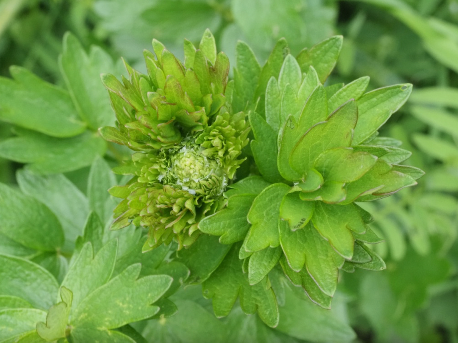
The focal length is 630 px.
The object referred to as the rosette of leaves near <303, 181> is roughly 8.0 cm long.
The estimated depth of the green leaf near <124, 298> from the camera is 18.4 cm.
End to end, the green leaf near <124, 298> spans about 3.2 cm.
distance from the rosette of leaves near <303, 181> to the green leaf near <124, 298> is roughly 6.3 cm
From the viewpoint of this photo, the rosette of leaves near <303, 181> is 17.3 cm away.
